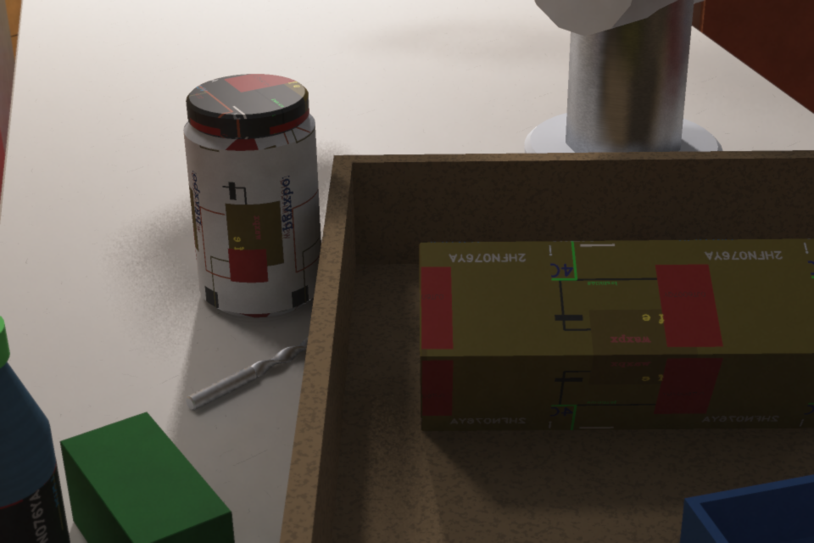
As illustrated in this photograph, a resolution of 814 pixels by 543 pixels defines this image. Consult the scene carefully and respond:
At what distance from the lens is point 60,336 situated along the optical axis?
78.7cm

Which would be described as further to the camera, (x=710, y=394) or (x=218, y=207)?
(x=218, y=207)

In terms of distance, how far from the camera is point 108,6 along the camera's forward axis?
1.38 m

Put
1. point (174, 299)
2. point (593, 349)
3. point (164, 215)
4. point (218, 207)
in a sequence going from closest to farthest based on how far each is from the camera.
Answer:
1. point (593, 349)
2. point (218, 207)
3. point (174, 299)
4. point (164, 215)

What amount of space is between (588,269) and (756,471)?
13.0 centimetres

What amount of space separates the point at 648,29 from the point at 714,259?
0.827 feet

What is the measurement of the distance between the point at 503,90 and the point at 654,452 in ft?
1.77

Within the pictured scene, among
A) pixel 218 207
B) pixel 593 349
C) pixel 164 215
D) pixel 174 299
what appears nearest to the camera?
pixel 593 349

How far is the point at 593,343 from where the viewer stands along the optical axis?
638mm

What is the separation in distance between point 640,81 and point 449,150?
0.19 m

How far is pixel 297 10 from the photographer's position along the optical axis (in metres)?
1.36

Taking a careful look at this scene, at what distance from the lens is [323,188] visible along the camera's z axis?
3.179 ft

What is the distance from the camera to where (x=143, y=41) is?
128.0cm

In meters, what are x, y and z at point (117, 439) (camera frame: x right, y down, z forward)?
(-0.135, 0.078, 0.611)

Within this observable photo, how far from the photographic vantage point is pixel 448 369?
2.113 ft

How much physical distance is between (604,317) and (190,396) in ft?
0.75

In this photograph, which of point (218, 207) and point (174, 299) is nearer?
point (218, 207)

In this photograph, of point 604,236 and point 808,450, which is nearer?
point 808,450

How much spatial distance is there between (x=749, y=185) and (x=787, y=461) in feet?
0.74

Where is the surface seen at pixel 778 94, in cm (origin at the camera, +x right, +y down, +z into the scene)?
(31.9, -15.2, 112.7)

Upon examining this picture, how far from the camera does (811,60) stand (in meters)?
1.99

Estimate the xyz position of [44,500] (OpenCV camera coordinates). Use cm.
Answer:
(-14.0, 8.8, 50.6)

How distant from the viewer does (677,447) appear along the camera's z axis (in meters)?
0.67
